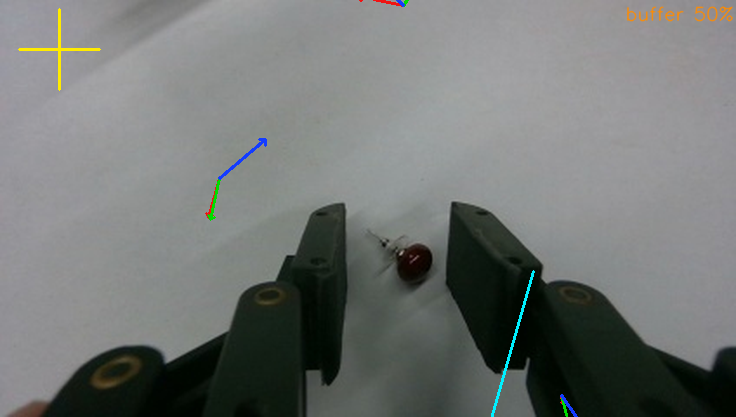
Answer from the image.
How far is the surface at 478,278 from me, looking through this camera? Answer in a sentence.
The distance from the camera to the surface at 478,278 comes out to 8 centimetres.
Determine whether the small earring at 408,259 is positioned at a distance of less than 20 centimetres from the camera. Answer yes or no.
yes
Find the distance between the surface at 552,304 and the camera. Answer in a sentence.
The z-distance from the camera to the surface at 552,304 is 6 centimetres.
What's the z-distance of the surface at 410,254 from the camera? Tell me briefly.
The depth of the surface at 410,254 is 11 centimetres.
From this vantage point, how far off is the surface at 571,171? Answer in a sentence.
The distance from the camera to the surface at 571,171 comes out to 12 centimetres.
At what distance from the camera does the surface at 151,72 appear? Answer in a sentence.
The camera sees the surface at 151,72 at a depth of 13 centimetres.
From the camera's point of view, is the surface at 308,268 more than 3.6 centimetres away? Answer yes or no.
yes
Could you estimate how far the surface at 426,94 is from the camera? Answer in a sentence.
The distance between the lens and the surface at 426,94 is 12 centimetres.
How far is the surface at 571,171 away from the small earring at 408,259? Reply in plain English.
Straight-line distance, the surface at 571,171 to the small earring at 408,259: 6 centimetres.
